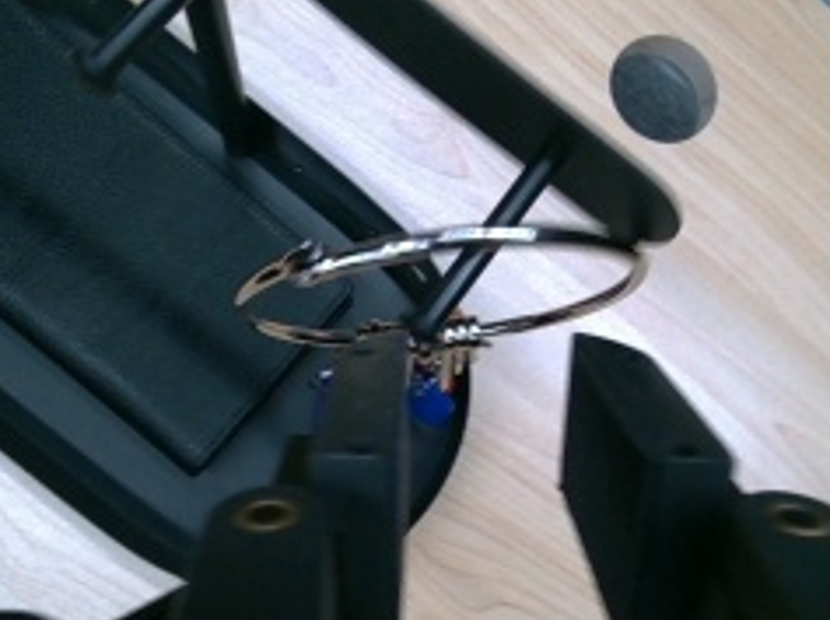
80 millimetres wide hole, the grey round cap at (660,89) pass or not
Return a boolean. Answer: true
